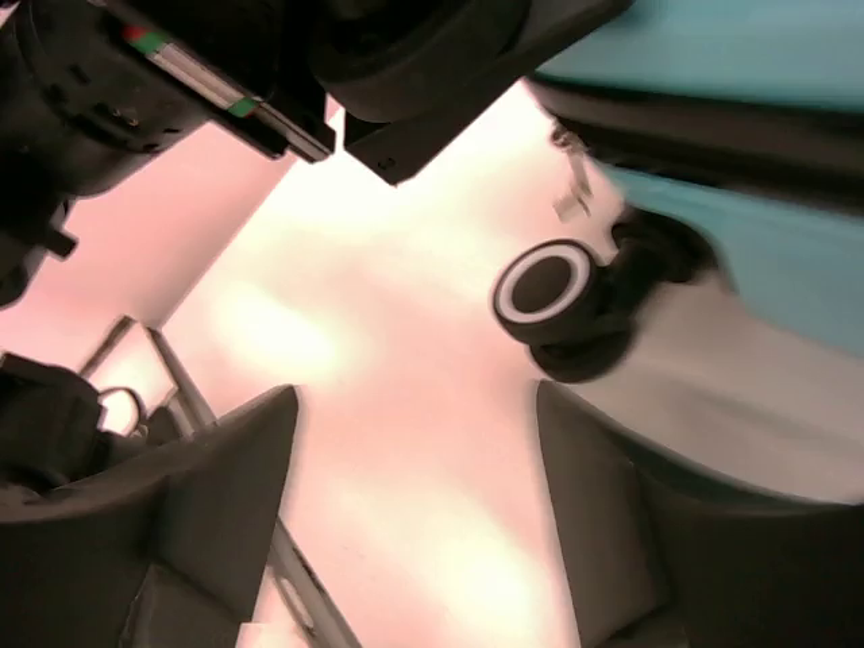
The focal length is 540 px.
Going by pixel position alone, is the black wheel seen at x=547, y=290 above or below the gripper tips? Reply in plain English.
The black wheel seen at x=547, y=290 appears above the gripper tips in the photo.
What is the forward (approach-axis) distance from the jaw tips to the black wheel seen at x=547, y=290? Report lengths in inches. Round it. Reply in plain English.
Approximately 4 inches.
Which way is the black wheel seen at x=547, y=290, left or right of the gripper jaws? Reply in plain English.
Right, that's it.
